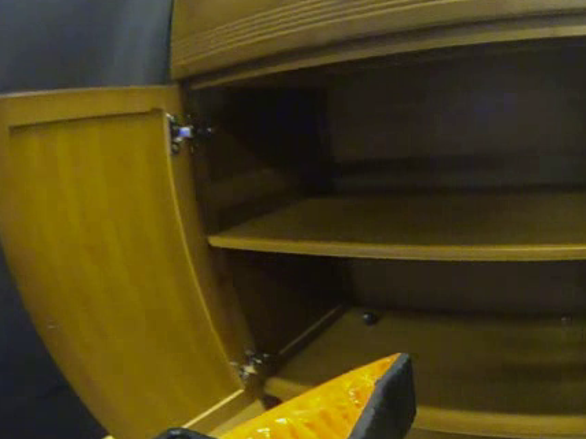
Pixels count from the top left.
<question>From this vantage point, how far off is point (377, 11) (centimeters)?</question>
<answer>36.3 centimeters</answer>
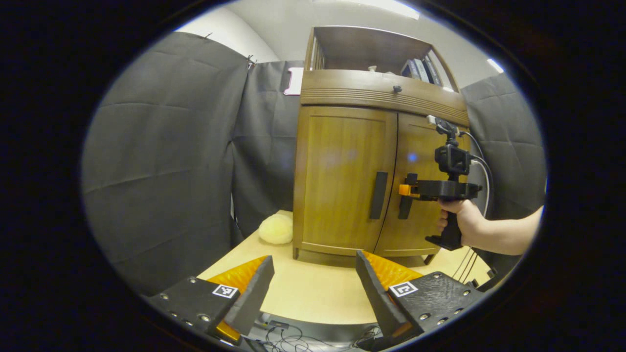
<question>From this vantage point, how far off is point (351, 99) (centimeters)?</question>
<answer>44.1 centimeters</answer>
